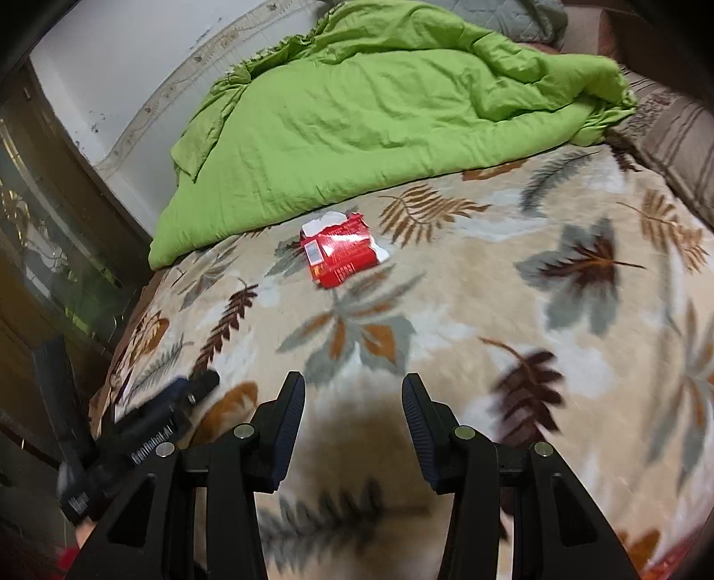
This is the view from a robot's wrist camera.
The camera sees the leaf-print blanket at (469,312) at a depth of 22.4 cm.
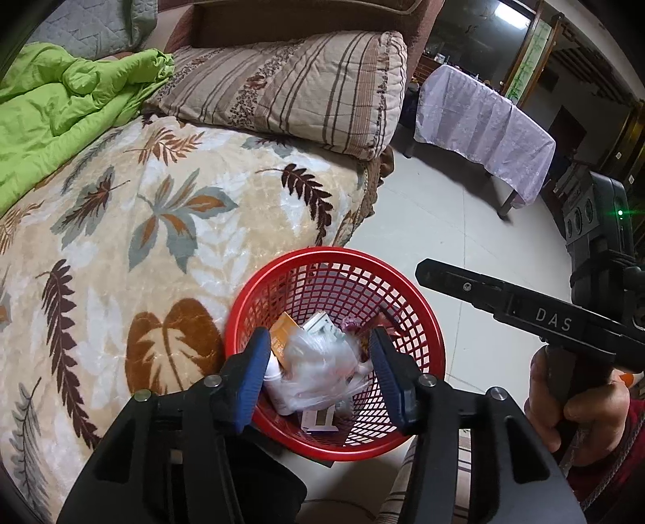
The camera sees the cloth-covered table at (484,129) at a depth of 116.3 cm.
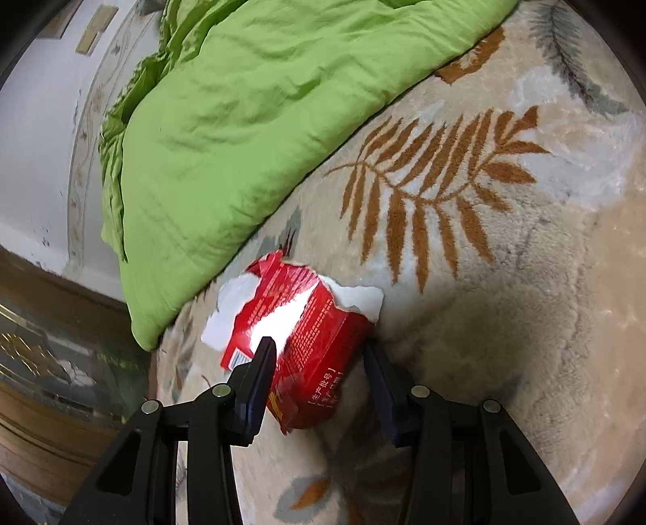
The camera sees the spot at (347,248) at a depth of 15.6 cm.
